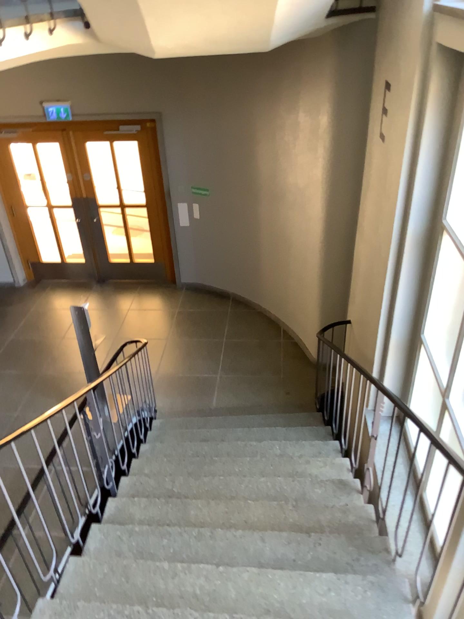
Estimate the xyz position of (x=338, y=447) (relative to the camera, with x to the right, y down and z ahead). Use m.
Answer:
(0.85, 1.14, 4.03)

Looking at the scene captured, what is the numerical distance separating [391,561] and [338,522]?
0.42 m

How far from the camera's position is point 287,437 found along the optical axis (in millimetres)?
4238

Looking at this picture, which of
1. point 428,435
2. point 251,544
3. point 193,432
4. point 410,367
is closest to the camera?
point 428,435

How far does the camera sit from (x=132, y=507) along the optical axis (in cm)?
309

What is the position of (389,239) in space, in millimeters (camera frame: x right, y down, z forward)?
(1079, -432, 3484)

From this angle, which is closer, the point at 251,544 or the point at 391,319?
the point at 251,544

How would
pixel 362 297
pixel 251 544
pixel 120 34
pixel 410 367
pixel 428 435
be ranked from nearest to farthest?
pixel 428 435 → pixel 251 544 → pixel 120 34 → pixel 410 367 → pixel 362 297

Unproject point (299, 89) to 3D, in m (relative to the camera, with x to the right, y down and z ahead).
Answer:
(0.65, -2.02, 4.83)

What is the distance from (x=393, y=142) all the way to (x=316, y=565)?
8.56 feet

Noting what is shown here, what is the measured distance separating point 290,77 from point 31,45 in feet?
7.99

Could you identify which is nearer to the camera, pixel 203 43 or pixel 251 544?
pixel 251 544

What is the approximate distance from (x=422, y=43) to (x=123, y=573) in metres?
3.09

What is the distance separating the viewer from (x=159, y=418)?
475 cm

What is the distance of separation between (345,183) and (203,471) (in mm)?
2829

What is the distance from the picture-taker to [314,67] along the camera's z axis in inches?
179

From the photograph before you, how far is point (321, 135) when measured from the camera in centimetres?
474

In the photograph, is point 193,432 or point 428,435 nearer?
point 428,435

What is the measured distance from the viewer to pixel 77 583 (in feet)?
7.67

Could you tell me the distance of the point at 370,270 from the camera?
152 inches

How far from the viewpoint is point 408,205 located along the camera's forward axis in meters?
3.24

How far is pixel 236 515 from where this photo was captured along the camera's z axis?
9.64 feet

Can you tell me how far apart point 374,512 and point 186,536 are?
43.5 inches
